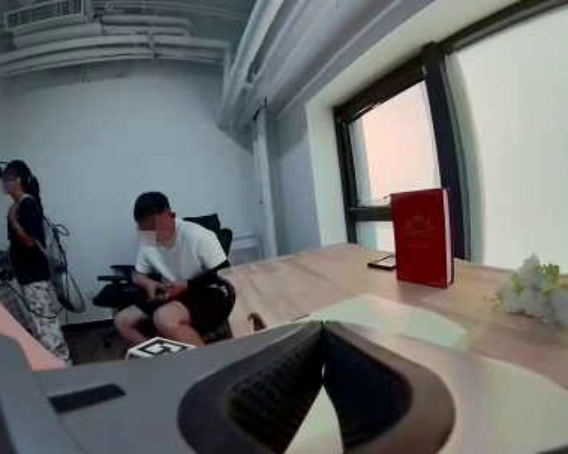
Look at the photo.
1. Less than 4 metres from the camera: is that where the point at column 182, row 41 is? True or false?
true
2. nearer the camera? the point at column 219, row 30 or the folder at column 385, row 321
The folder at column 385, row 321 is closer to the camera.
3. The point at column 345, row 221 closer than 4 metres to the lens? True or false?
true
